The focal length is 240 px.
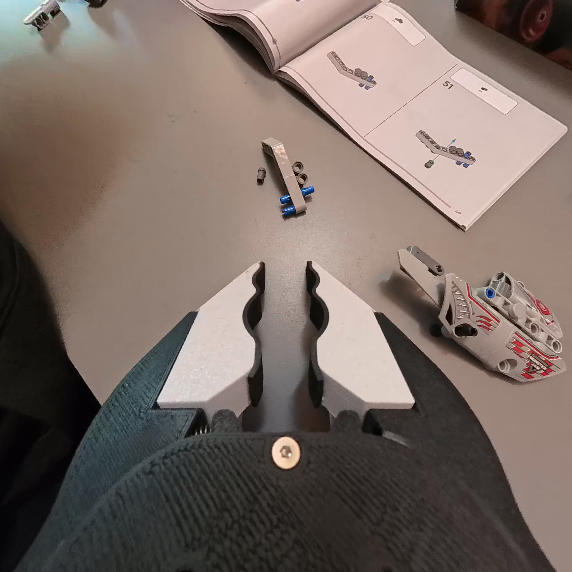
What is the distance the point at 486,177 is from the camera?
0.171 m

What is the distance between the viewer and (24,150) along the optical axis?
183 mm

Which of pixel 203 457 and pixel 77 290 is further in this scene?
pixel 77 290

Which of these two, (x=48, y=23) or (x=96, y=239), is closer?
(x=96, y=239)

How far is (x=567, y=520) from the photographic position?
0.118 m

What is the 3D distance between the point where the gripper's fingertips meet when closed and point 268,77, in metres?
0.168

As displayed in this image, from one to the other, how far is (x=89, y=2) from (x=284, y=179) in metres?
0.275

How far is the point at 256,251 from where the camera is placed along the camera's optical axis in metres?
0.159

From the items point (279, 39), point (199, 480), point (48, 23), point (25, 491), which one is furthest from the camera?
point (48, 23)

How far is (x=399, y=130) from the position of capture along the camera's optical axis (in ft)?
0.599

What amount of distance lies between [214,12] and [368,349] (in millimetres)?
299

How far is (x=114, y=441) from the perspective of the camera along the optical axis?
55 millimetres

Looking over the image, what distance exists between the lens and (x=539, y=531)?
117mm

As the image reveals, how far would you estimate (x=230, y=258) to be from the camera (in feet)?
0.518

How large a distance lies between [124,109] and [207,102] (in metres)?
0.067

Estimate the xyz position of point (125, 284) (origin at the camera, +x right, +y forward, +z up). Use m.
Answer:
(-0.102, 0.154, 0.001)

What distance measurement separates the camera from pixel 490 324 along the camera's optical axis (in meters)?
0.124

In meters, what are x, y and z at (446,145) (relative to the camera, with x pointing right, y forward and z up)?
(0.119, 0.179, 0.105)

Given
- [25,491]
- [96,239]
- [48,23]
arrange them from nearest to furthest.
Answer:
[25,491], [96,239], [48,23]

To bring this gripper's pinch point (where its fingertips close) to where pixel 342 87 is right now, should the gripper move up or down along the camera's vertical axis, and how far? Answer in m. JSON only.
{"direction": "up", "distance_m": 0.144}

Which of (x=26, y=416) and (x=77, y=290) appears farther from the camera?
(x=77, y=290)

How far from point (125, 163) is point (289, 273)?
15.0 cm

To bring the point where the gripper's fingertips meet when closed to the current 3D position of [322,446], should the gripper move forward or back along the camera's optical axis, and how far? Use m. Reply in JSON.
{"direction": "back", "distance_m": 0.102}

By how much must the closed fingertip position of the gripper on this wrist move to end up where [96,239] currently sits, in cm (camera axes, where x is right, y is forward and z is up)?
(-12.8, 1.0, 1.7)

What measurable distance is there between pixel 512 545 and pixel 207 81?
287 mm

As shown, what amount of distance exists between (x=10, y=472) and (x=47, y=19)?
0.362m

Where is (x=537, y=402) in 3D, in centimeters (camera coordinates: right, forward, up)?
(13.8, 13.2, -6.4)
